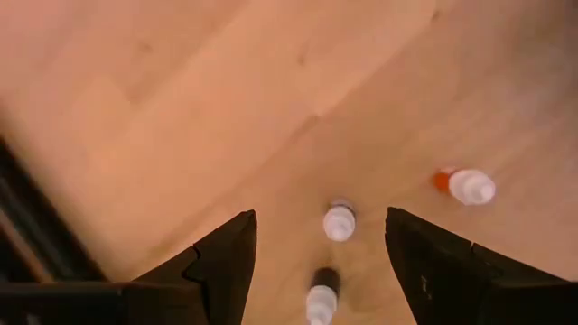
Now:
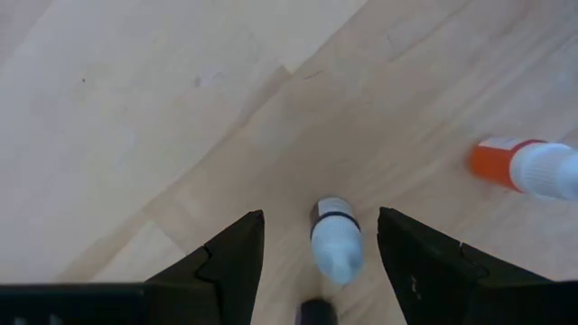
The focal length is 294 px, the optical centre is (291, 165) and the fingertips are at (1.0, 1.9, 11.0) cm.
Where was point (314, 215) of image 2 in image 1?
[328, 207]
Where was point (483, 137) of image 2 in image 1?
[443, 165]
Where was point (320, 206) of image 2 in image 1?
[332, 201]
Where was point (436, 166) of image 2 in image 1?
[412, 182]
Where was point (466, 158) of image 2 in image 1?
[432, 178]
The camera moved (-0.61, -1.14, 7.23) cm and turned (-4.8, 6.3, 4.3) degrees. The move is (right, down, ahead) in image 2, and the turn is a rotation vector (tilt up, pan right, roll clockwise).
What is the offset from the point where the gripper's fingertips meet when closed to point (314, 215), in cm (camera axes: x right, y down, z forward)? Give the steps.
Same point in image 1: (328, 207)
Lens distortion: small
Without the rotation = (328, 207) rotated by (4.8, -6.3, -4.3) degrees = (297, 180)
Parallax in y = 180 - 215 = -35 px
Pixels from centre = 180 - 165 = 15 px
Depth = (focal length · move down - pixels from centre · move ahead) / parallax = (294 · (-1.14) - 15 · 7.23) / (-35) = (-335.16 - 108.45) / (-35) = -443.61 / (-35) = 12.7 cm
Right of the camera = (x - centre x) · depth / focal length = (314 - 291) · 12.7 / 294 = 1.0 cm
Down from the camera = (y - centre y) · depth / focal length = (215 - 165) · 12.7 / 294 = 2.2 cm
From the fingertips = (right, down, depth) - fingertips = (1.0, 2.2, 12.7) - (1.0, 1.9, 11.0) = (0.0, 0.3, 1.7) cm
Between the fingers? no
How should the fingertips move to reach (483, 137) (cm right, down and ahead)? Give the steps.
Same point in image 1: (443, 165)
Lens distortion: small
Without the rotation = (443, 165) rotated by (4.8, -6.3, -4.3) degrees = (403, 131)
Parallax in x = 403 - 483 = -80 px
Pixels from centre = 403 - 291 = 112 px
Depth = (focal length · move right - pixels from centre · move ahead) / parallax = (294 · (-0.61) - 112 · 7.23) / (-80) = (-179.34 - 809.76) / (-80) = -989.1 / (-80) = 12.4 cm
Right of the camera = (x - centre x) · depth / focal length = (483 - 291) · 12.4 / 294 = 8.1 cm
Down from the camera = (y - centre y) · depth / focal length = (137 - 165) · 12.4 / 294 = -1.2 cm
From the fingertips = (right, down, depth) - fingertips = (8.1, -1.2, 12.4) - (1.0, 1.9, 11.0) = (7.1, -3.1, 1.4) cm
Between the fingers? no
